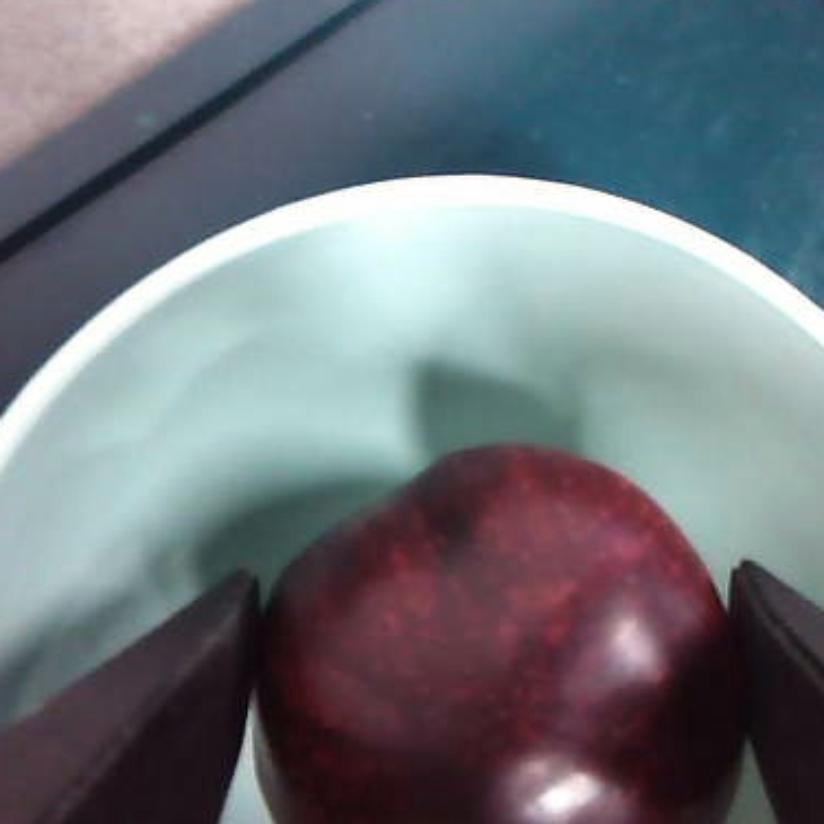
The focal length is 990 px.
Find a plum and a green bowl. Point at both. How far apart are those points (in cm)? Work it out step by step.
Plum: pixel (502, 676), depth ≈ 9.5 cm
Green bowl: pixel (110, 399), depth ≈ 11.4 cm
Difference across the image ≈ 5.2 cm
Depth difference = 11.4 - 9.5 = 1.9 cm
Total distance = sqrt(difference across the image^2 + depth difference^2) = sqrt(5.2^2 + 1.9^2) = 5.5 cm
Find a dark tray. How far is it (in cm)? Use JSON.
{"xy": [765, 71], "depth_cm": 19.0}
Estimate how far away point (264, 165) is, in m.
0.170
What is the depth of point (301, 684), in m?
0.102
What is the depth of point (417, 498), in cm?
11.1
